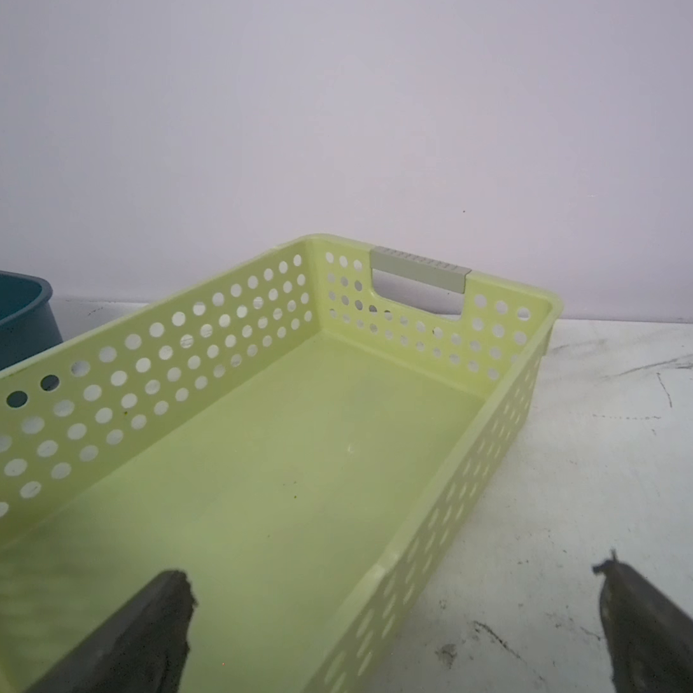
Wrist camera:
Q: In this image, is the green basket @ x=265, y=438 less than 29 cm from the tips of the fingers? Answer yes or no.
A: Yes
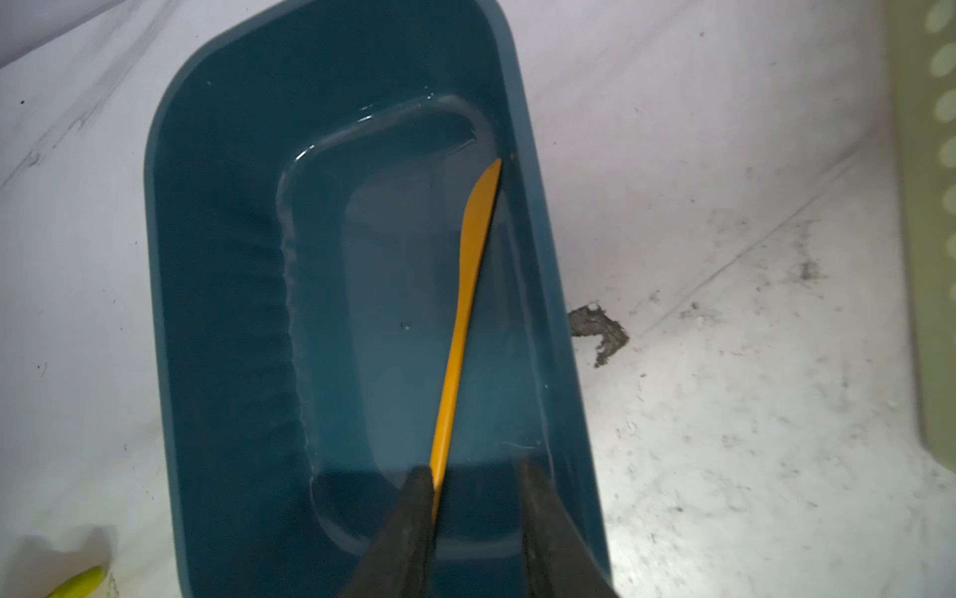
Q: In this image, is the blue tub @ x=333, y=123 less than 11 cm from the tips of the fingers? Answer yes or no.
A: No
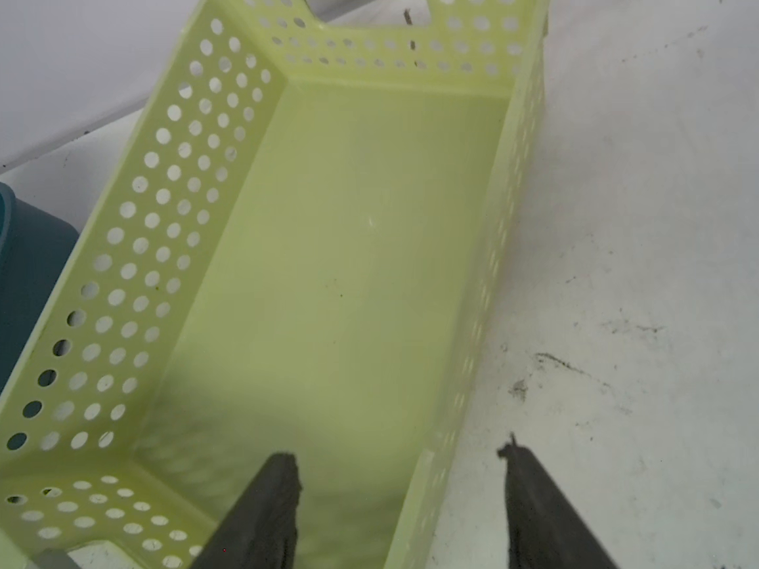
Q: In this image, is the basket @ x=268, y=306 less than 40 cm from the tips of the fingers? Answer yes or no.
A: Yes
